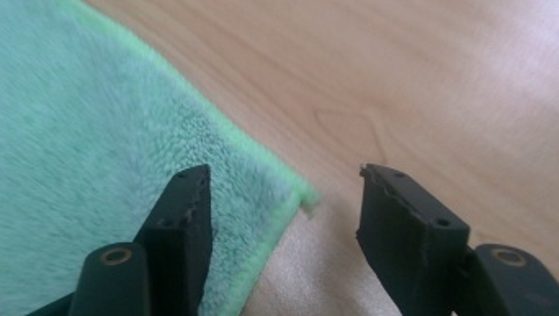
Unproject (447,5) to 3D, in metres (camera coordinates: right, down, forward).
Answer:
(0.073, -0.066, 0.161)

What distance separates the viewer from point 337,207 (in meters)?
0.12

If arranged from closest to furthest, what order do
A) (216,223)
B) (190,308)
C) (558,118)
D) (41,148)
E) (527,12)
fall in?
(190,308) < (216,223) < (41,148) < (558,118) < (527,12)

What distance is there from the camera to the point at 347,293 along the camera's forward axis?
0.11 meters

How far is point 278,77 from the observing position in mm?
138

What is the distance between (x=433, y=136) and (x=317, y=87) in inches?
1.82

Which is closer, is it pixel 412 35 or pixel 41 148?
pixel 41 148

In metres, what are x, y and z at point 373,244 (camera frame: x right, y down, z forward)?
(0.023, 0.022, 0.090)

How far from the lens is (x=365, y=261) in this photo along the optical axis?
11.4 centimetres

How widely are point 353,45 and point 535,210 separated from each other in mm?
89

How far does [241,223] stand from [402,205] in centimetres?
4.2

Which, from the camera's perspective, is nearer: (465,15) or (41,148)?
(41,148)

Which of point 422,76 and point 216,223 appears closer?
point 216,223

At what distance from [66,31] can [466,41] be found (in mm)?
162

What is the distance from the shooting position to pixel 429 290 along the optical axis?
0.07m

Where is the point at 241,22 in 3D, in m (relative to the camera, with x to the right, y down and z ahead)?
(-0.016, -0.056, 0.147)

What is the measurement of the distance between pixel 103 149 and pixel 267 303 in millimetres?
71

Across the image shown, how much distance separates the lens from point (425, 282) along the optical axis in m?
0.07

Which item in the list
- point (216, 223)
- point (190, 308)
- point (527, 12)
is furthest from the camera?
point (527, 12)

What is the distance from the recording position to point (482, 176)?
13.0cm

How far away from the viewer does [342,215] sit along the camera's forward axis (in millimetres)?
119

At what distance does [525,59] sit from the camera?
0.15 m

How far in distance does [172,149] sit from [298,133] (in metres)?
0.05
